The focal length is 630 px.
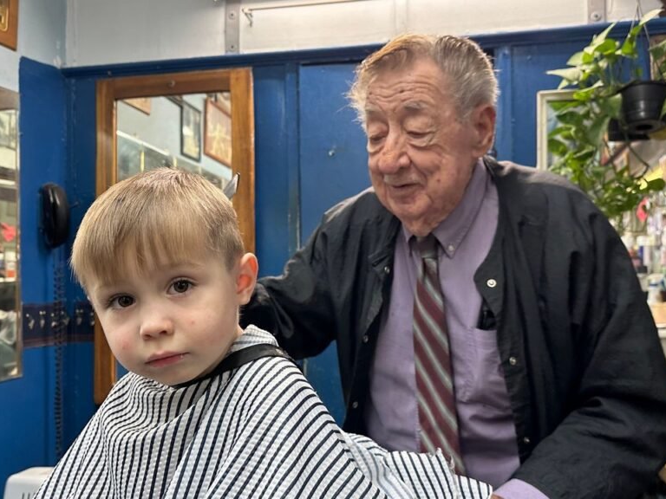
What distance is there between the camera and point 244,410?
1.01m

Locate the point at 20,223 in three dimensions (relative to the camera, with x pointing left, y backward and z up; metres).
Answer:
(1.46, -2.94, 0.12)

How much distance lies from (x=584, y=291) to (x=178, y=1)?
2.68 meters

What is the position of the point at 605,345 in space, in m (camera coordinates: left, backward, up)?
(-0.51, -1.18, -0.18)

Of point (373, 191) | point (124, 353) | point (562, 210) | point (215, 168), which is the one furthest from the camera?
point (215, 168)

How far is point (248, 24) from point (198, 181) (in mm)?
2245

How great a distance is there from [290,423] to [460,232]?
628 millimetres

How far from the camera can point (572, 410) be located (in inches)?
50.1

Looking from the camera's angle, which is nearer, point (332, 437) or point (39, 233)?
point (332, 437)

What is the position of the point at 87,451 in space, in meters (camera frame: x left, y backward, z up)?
(0.45, -1.16, -0.37)

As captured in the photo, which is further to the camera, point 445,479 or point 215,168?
point 215,168

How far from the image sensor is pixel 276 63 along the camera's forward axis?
306cm

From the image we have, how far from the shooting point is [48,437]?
10.2 feet

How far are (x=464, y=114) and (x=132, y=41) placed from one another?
240 cm

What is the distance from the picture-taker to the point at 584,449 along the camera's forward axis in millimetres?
1124

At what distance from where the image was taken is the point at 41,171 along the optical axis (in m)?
3.10

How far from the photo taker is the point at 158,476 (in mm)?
1013

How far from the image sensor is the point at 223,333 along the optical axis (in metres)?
1.01

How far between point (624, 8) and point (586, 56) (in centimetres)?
79

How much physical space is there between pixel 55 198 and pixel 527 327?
8.24ft

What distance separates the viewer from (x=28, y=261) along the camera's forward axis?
2982 millimetres

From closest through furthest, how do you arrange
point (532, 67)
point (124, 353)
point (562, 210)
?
point (124, 353)
point (562, 210)
point (532, 67)

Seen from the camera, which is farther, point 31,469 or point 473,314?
point 31,469
